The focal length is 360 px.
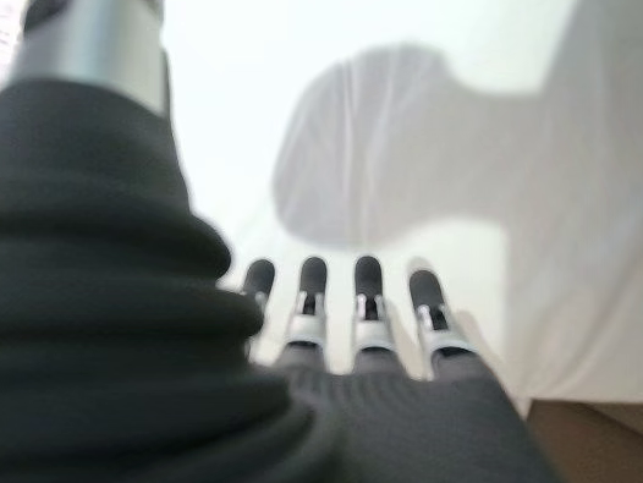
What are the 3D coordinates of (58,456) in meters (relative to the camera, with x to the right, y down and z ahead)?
(-0.032, 0.026, 0.042)

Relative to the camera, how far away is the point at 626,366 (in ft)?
0.594

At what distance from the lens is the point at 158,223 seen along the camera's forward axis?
5.6 centimetres

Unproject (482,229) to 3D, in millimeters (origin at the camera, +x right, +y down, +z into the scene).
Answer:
(84, -6, 194)

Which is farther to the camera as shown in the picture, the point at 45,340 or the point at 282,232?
the point at 282,232

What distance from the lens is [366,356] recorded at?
4.43 inches

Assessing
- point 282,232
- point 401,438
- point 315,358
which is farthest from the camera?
point 282,232

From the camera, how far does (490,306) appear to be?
7.54 inches

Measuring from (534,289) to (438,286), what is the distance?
0.219 feet

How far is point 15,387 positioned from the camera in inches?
1.70

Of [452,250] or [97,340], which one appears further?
[452,250]

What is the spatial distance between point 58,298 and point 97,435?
0.059 ft

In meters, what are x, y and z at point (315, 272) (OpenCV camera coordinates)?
(-0.003, 0.013, 0.156)

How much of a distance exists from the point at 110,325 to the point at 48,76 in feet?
0.131

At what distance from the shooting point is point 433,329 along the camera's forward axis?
5.08 inches

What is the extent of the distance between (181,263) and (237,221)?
0.243 metres

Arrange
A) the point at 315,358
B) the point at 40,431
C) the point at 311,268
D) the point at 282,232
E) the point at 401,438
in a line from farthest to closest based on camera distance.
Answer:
the point at 282,232, the point at 311,268, the point at 315,358, the point at 401,438, the point at 40,431

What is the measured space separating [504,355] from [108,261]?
19.5cm

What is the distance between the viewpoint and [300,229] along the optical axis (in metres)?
0.258

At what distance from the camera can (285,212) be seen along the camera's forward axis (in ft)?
0.880

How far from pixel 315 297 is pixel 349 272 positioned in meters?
0.091

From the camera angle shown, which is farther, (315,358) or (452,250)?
(452,250)

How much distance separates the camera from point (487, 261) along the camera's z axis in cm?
19.2
